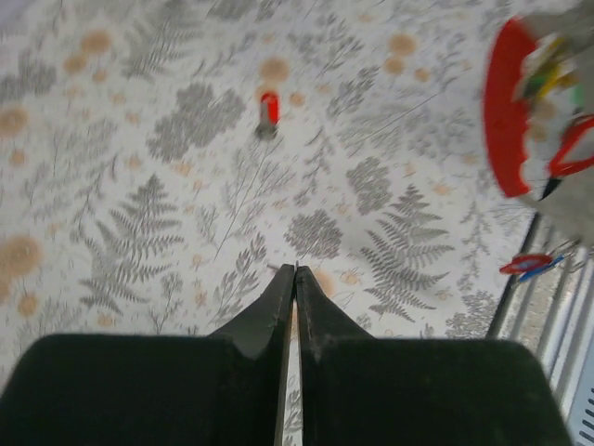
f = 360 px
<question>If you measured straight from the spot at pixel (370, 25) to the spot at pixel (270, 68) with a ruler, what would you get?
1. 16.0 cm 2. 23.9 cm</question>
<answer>1</answer>
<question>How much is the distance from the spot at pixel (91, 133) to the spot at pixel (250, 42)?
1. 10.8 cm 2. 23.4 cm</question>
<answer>2</answer>
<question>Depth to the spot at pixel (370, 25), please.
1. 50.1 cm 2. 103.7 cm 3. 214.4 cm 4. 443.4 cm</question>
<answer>1</answer>
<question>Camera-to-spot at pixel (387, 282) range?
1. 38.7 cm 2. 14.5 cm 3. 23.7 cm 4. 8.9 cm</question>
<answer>1</answer>
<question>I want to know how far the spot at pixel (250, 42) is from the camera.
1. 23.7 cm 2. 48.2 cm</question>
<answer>2</answer>
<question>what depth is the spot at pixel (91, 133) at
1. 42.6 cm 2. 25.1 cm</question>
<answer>1</answer>
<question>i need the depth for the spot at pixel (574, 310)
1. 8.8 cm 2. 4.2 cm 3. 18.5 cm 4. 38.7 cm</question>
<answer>4</answer>
